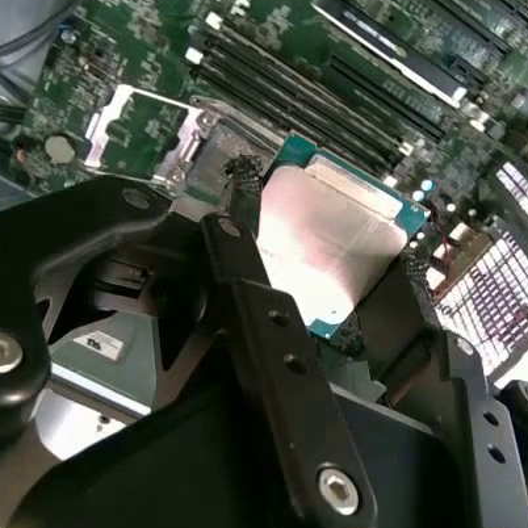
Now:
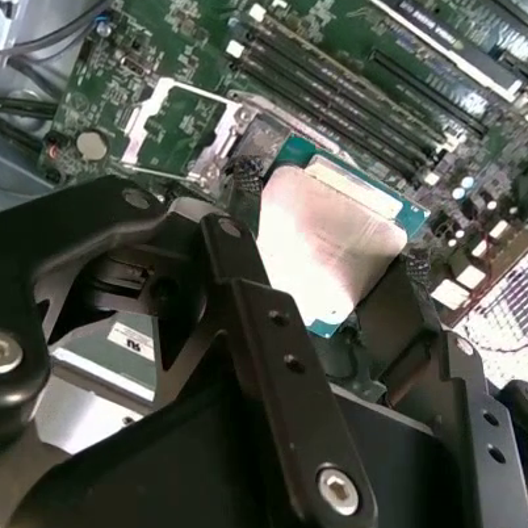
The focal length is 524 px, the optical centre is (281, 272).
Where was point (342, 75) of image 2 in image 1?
[299, 81]
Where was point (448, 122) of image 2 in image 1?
[405, 127]
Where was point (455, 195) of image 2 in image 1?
[415, 197]
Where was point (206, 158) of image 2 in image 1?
[171, 161]
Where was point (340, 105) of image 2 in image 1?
[300, 110]
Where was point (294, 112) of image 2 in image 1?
[256, 117]
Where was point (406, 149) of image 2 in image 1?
[366, 152]
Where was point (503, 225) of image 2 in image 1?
[462, 227]
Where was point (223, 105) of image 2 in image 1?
[185, 110]
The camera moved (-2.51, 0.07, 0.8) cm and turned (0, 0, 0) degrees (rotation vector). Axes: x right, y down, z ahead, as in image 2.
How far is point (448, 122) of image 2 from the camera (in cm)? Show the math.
Match in image 1: (405, 127)
Lens distortion: small
Without the rotation = (405, 127) rotated by (0, 0, 0) degrees = (405, 127)
Shift in x = 405 - 448 = -43 px
Pixels from centre = 405 - 281 = 124 px
Depth = (focal length · move right - pixels from centre · move ahead) / shift = (524 · (-2.51) - 124 · 0.8) / (-43) = (-1315.24 - 99.2) / (-43) = -1414.44 / (-43) = 32.9 cm
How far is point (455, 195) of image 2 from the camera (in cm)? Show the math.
Match in image 1: (415, 197)
Lens distortion: small
Without the rotation = (415, 197) rotated by (0, 0, 0) degrees = (415, 197)
Shift in x = 415 - 455 = -40 px
Pixels from centre = 415 - 281 = 134 px
Depth = (focal length · move right - pixels from centre · move ahead) / shift = (524 · (-2.51) - 134 · 0.8) / (-40) = (-1315.24 - 107.2) / (-40) = -1422.44 / (-40) = 35.6 cm
